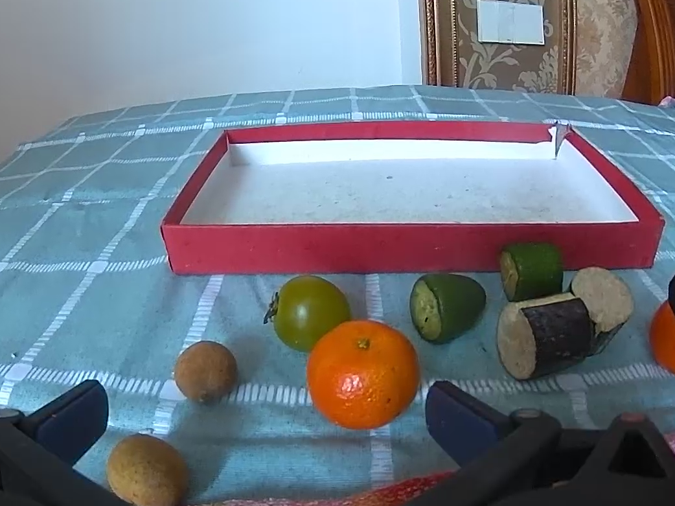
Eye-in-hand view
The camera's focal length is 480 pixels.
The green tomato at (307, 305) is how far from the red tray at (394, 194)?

I'd say 177 mm.

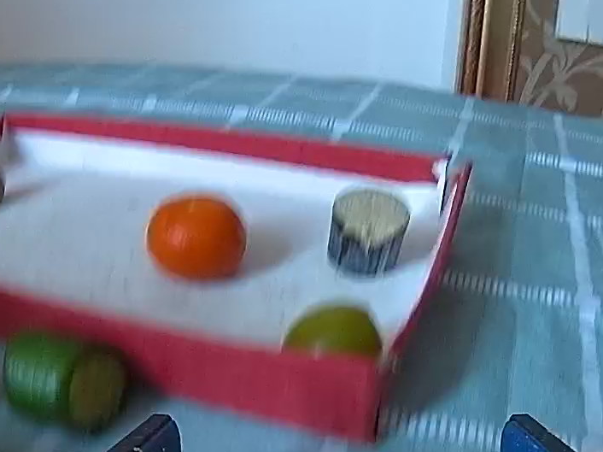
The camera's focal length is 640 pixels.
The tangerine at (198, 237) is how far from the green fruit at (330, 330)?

I'd say 93 mm.

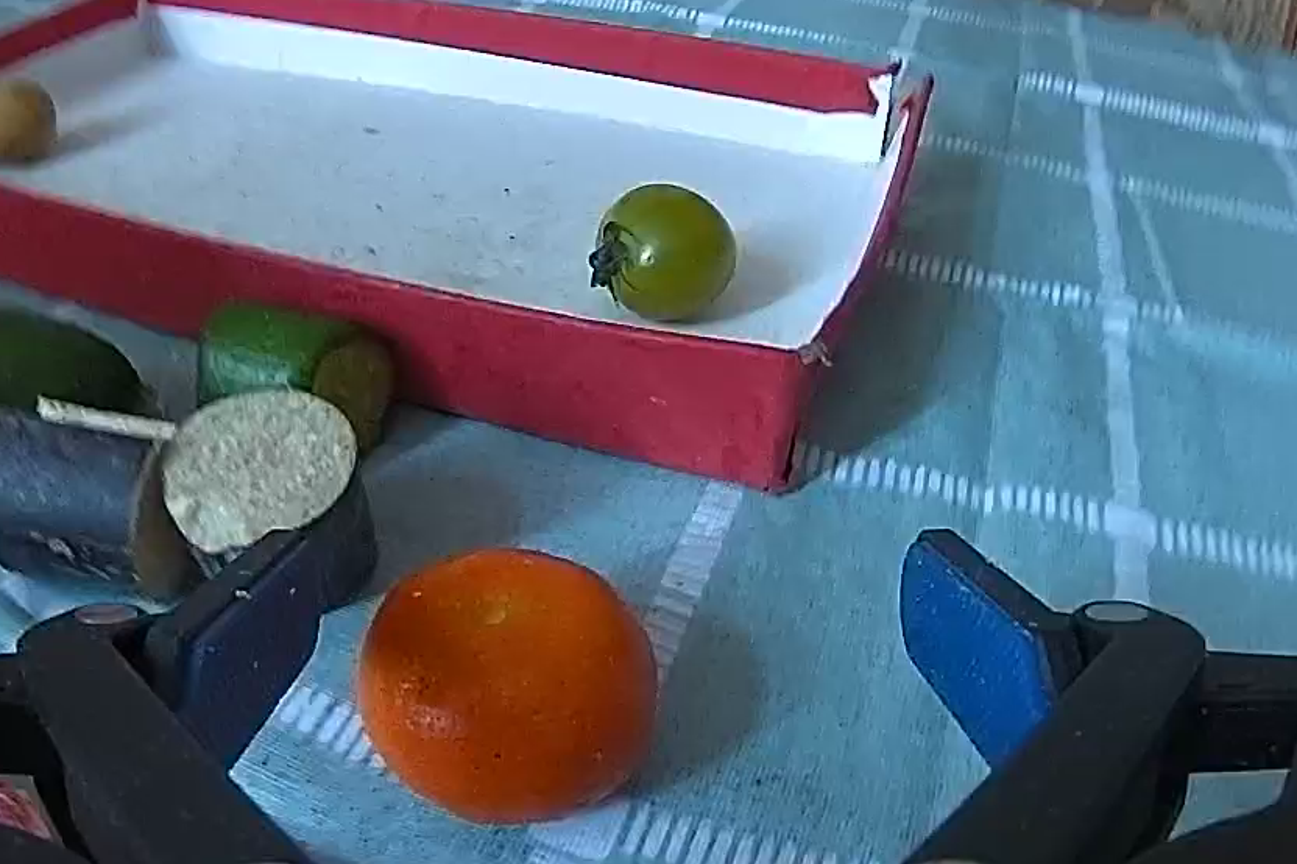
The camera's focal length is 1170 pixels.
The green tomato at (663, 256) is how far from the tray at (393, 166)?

I'd say 126 mm.

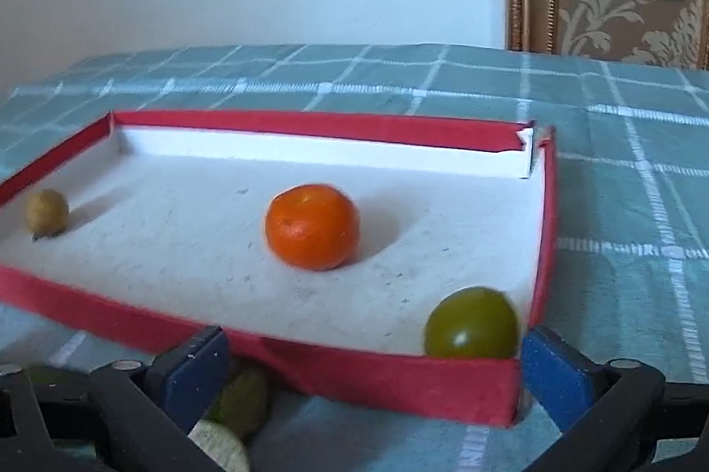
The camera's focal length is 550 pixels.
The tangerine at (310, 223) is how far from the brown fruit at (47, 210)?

I'd say 171 mm.

